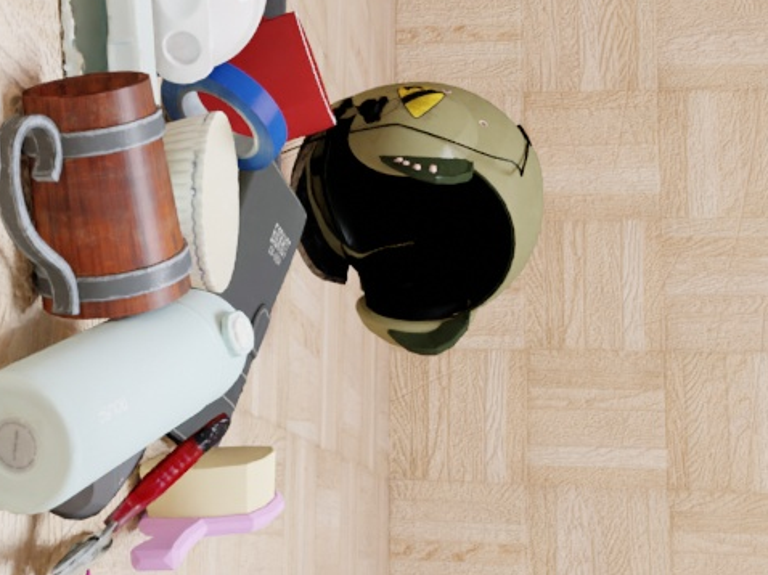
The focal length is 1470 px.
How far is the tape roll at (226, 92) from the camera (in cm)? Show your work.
Opposite edges: (162, 82), (277, 159)
Actual span across the line of sight: about 9.2 cm
Apparent span = sqrt((277 - 162)^2 + (159 - 82)^2) = 138 px
Depth = focal length * actual span / apparent span = 1470 * 9.2 / 138 = 98.0 cm
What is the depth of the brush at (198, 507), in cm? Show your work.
Opposite edges: (131, 555), (277, 487)
Actual span across the line of sight: about 10.2 cm
Apparent span = sqrt((277 - 131)^2 + (555 - 487)^2) = 161 px
Depth = focal length * actual span / apparent span = 1470 * 10.2 / 161 = 93.1 cm
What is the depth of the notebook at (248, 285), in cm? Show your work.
Opposite edges: (276, 162), (203, 426)
Actual span across the line of sight: about 19.9 cm
Apparent span = sqrt((276 - 203)^2 + (426 - 162)^2) = 274 px
Depth = focal length * actual span / apparent span = 1470 * 19.9 / 274 = 106.8 cm
